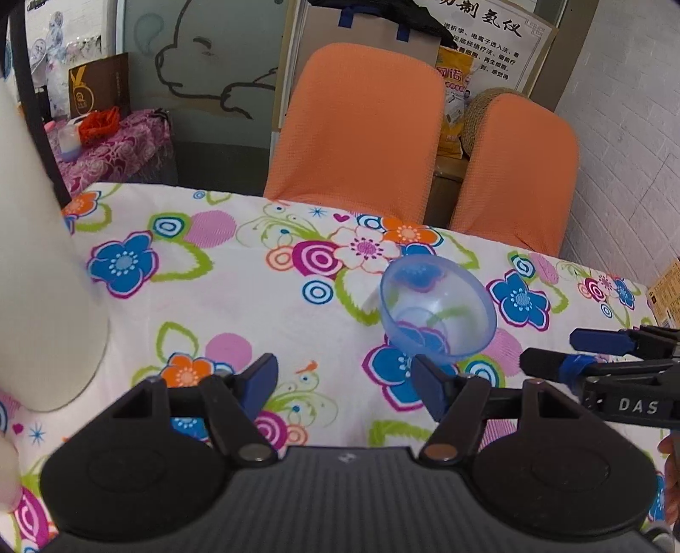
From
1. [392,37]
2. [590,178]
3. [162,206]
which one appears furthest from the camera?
[590,178]

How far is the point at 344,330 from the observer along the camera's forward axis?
26.0cm

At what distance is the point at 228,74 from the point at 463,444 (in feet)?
4.58

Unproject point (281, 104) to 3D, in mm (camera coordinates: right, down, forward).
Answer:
(-261, -671, 1042)

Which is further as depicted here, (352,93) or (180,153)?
(180,153)

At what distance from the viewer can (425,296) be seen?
30.2 cm

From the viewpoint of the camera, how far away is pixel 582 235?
2.841 feet

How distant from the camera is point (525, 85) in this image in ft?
3.14

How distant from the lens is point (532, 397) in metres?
0.08

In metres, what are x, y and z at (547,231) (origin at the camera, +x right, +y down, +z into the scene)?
(0.590, -0.154, 0.816)

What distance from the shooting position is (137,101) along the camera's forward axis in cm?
101.7

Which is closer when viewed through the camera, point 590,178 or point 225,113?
point 590,178

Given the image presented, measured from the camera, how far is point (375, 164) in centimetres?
71.3

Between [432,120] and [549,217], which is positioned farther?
[549,217]

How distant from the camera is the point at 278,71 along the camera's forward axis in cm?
99.2

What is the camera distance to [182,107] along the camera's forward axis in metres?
1.09

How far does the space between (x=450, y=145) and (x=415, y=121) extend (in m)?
0.47

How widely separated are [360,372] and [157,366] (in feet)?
0.52

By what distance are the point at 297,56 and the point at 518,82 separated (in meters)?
0.86

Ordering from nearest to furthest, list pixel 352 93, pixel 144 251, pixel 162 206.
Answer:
pixel 144 251
pixel 162 206
pixel 352 93

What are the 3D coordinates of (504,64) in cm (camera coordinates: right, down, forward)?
(59.2, -84.4, 90.3)

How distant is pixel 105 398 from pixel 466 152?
1.19m

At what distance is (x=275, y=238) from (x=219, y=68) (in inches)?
45.59
